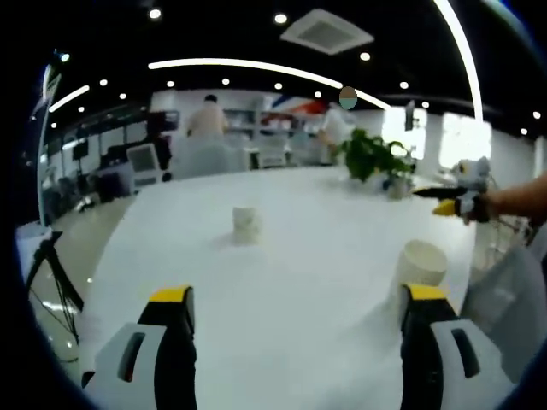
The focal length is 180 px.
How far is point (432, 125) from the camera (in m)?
3.771
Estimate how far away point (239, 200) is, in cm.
63.8
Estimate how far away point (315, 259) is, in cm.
35.1
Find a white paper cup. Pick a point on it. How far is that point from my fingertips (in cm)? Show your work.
Where the fingertips would meet: at (288, 280), depth: about 12.4 cm
White paper cup: at (248, 226), depth: about 37.1 cm
Forward = object depth - fingertip depth = 37.1 - 12.4 = 24.7 cm
Right of the fingertips: about -8.8 cm
Down from the fingertips: about -1.6 cm
Total distance = sqrt(forward^2 + right^2 + down^2) = sqrt(24.7^2 + (-8.8)^2 + (-1.6)^2) = 26.3 cm
